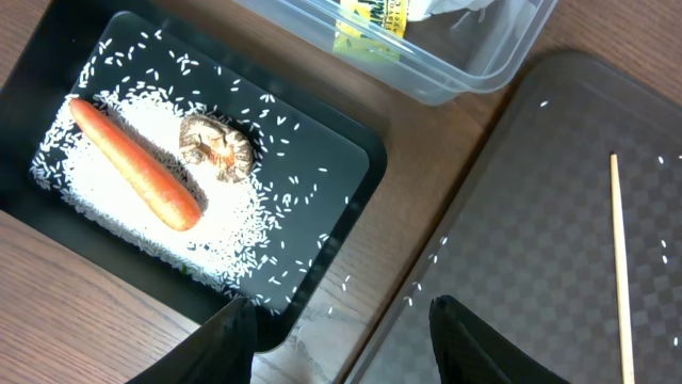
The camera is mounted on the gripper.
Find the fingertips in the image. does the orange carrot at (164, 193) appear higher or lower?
higher
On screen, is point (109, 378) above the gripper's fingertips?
no
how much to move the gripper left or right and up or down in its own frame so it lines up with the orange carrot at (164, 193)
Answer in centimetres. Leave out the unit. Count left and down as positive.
+13.5, +4.4
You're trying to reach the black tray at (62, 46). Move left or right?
left
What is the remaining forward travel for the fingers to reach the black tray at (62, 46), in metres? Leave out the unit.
0.220
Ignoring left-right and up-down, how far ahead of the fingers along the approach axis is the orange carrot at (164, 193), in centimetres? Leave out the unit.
16.3
